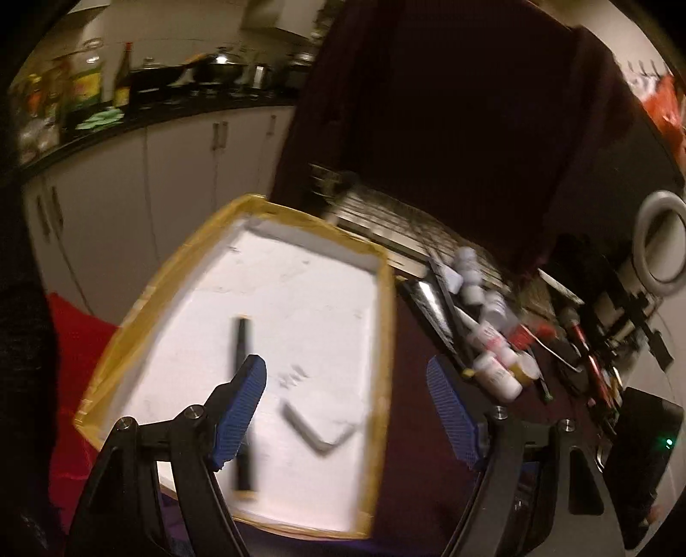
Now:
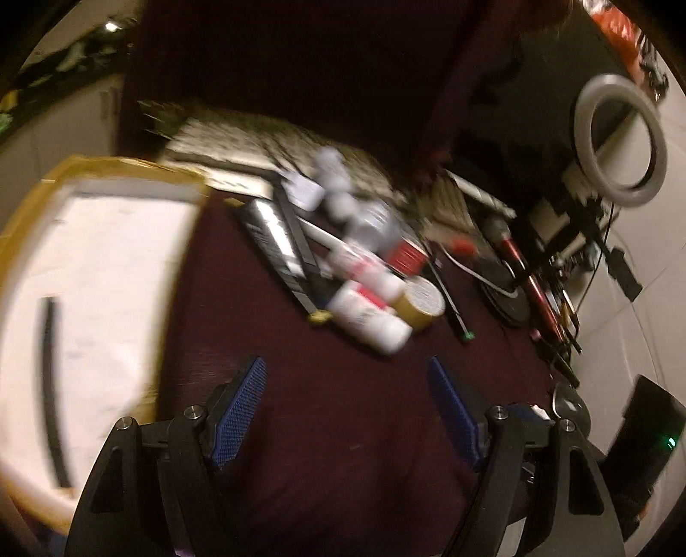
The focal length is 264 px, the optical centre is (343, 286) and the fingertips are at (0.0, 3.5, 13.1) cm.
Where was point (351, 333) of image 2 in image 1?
[486, 386]
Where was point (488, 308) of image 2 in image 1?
[559, 379]
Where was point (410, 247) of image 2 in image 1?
[523, 331]
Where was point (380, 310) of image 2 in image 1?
[508, 372]
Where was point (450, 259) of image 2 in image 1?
[536, 339]
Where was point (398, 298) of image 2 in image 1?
[513, 365]
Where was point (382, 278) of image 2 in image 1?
[505, 350]
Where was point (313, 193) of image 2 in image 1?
[456, 281]
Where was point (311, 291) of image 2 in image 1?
[461, 354]
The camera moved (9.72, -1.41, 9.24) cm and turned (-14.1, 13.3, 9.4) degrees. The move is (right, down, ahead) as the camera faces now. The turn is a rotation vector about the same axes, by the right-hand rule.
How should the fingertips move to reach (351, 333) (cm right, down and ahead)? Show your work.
In image 1: (486, 386)
Lens distortion: too large to triangulate
Depth ≈ 19.4 cm
Right of the camera = (x - centre x) * depth / focal length = (351 - 343) * 19.4 / 264 = 0.6 cm
Down from the camera = (y - centre y) * depth / focal length = (333 - 286) * 19.4 / 264 = 3.5 cm
Offset = (right, down, depth) - fingertips = (0.6, 3.5, 19.4) - (0.0, 3.5, 13.1) = (0.6, 0.0, 6.3) cm
Between the fingers? no
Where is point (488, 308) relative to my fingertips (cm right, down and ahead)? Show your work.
In image 1: (559, 379)
Lens distortion: too large to triangulate
Depth ≈ 29.1 cm
Right of the camera ≈ 17.9 cm
Down from the camera ≈ 2.6 cm
Offset = (right, down, depth) - fingertips = (17.9, 2.6, 29.1) - (0.0, 3.5, 13.1) = (17.9, -0.9, 16.0) cm
Between the fingers? no
